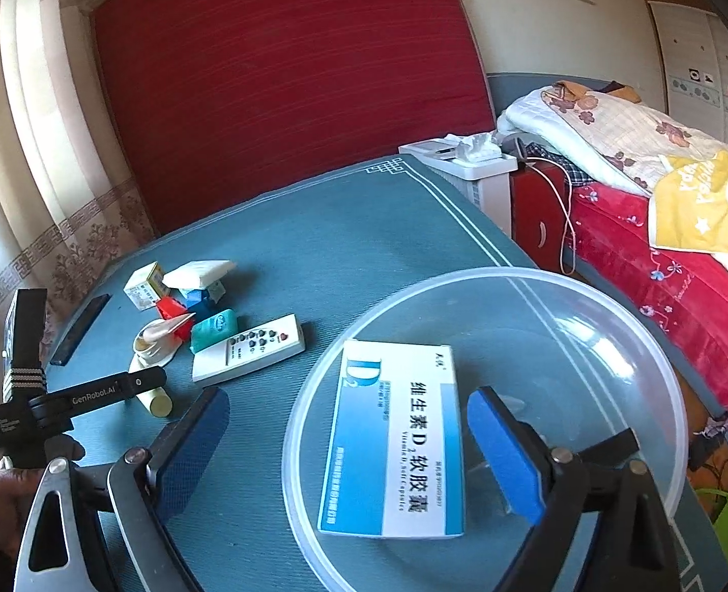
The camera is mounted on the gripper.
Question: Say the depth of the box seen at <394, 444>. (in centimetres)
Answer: 13.7 cm

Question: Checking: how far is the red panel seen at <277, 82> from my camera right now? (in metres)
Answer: 1.026 m

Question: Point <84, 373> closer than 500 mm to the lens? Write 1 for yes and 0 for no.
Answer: 1

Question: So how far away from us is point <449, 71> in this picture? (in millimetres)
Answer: 1172 mm

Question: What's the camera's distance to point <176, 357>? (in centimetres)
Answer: 28.0 cm

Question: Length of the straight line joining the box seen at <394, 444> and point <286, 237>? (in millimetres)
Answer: 339 mm

